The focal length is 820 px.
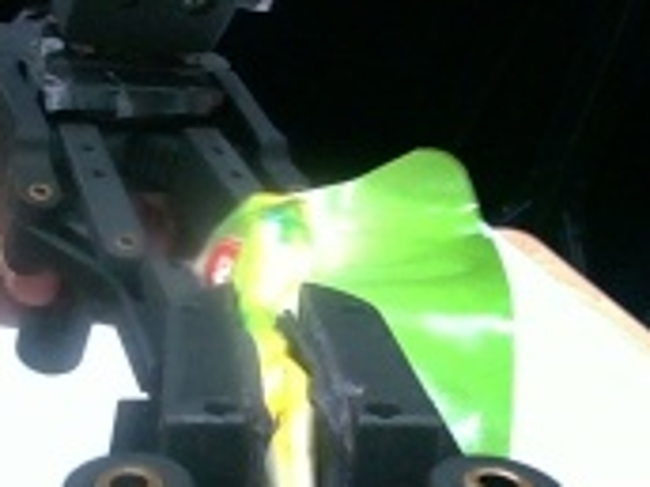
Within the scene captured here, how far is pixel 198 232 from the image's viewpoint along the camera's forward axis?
21.1 centimetres

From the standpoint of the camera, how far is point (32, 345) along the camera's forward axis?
25.8 cm

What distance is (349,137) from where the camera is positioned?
1.516 meters

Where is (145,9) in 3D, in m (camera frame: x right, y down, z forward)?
(-0.045, -0.058, 0.203)

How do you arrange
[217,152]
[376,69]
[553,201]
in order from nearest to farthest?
[217,152], [376,69], [553,201]

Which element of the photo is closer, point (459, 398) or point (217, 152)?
point (459, 398)

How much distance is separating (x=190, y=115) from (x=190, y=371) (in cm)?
13.8

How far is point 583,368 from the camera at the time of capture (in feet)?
1.927

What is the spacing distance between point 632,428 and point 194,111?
1.370ft

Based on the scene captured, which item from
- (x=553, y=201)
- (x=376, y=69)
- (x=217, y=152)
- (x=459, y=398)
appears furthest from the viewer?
(x=553, y=201)

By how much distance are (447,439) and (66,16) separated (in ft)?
0.517

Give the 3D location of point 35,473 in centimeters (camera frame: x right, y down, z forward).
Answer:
(-14.1, 11.2, 37.7)

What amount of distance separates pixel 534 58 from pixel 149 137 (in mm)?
1471

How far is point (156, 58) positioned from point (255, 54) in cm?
117.2

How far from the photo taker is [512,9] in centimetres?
152.2

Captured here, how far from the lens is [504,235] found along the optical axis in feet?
2.482

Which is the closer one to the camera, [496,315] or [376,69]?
[496,315]

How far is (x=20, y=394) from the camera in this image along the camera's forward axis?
42.4 centimetres

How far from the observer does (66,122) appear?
19.3cm

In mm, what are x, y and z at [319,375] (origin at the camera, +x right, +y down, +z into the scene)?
(-1, 14, 89)

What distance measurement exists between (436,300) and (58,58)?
12.1 centimetres

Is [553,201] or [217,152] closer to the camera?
[217,152]

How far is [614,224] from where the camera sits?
1702 millimetres
